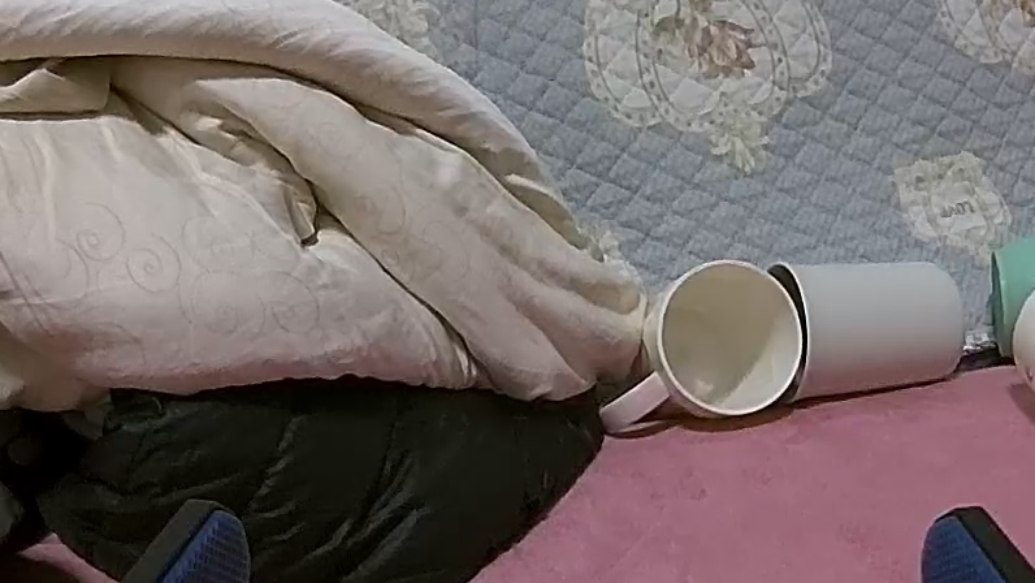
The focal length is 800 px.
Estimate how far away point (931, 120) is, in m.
0.575
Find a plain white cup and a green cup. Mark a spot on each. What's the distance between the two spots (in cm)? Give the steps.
Plain white cup: at (723, 338), depth ≈ 42.7 cm
Green cup: at (1026, 262), depth ≈ 43.8 cm
Gap across the image ≈ 20.2 cm
Depth gap = 43.8 - 42.7 = 1.1 cm
Distance = √(gap across the image² + depth gap²) = √(20.2² + 1.1²) = 20.2 cm
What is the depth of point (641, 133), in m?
0.583
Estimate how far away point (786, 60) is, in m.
0.583
